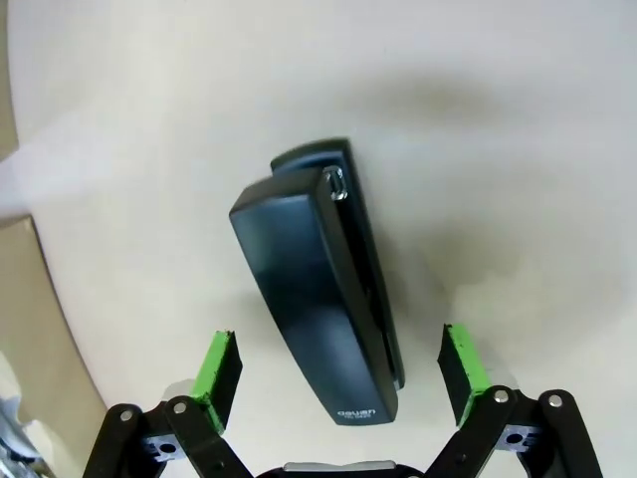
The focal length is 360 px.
Operator: Could you figure out which of the spot at <596, 272> and the spot at <316, 214> is farther away?
Robot: spot at <596, 272>
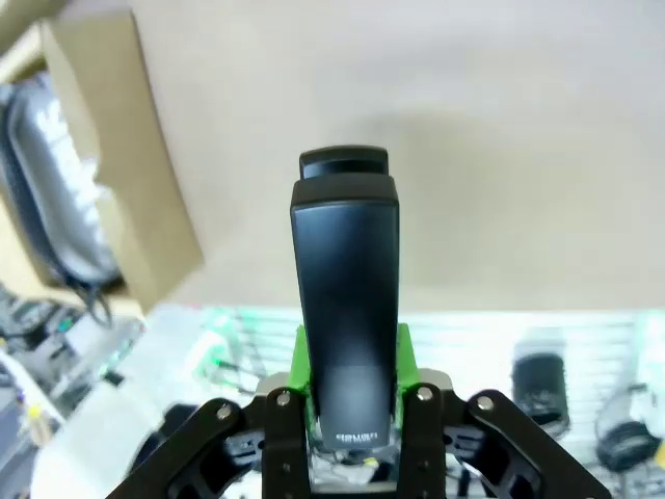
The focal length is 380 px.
Operator: Could you figure out which of the black stapler at pixel <345, 270> and the spot at <524, 207> is farther away?
Robot: spot at <524, 207>
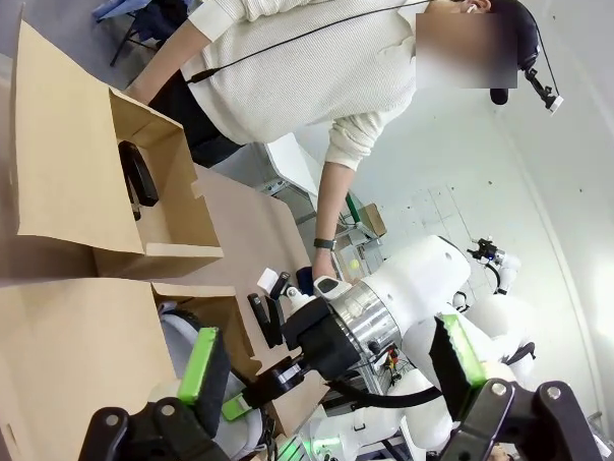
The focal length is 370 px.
Operator: Could you figure out which of the smaller cardboard box at pixel <182, 202> and the spot at <350, 349> is farther away?
Robot: smaller cardboard box at pixel <182, 202>
